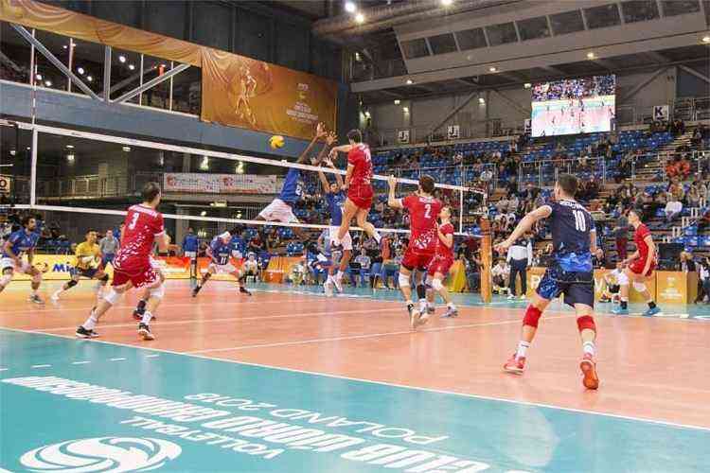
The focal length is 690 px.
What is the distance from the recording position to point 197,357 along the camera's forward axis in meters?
6.13

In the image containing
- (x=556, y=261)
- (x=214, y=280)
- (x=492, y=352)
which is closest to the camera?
(x=556, y=261)

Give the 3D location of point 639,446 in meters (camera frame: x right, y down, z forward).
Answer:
(1.39, 1.03, 3.39)

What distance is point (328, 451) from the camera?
317 cm

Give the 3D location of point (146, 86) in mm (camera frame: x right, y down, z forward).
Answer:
(-8783, -6314, 29078)

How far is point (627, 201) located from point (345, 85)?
18.6m

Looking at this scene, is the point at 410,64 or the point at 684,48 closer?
the point at 684,48

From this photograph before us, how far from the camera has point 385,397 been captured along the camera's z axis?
14.7 ft

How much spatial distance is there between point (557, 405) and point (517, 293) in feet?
52.3

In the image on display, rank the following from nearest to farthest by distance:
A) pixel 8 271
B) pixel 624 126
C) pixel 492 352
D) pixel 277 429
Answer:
pixel 277 429, pixel 492 352, pixel 8 271, pixel 624 126

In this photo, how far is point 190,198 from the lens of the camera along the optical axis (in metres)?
33.7

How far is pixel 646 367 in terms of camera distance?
20.2 ft

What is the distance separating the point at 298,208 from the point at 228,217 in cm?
860

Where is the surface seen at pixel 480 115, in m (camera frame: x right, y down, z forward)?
(6.61, -6.36, 36.41)

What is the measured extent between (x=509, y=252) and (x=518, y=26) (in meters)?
15.4

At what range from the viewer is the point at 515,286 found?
1933cm

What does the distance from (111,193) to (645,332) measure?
32.3 metres

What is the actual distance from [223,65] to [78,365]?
27.9 meters

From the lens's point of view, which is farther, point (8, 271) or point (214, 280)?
point (214, 280)

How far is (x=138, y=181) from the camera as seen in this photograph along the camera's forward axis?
35188mm

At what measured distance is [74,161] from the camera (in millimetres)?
39438

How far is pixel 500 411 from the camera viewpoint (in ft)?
13.7

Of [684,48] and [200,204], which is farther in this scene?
[200,204]
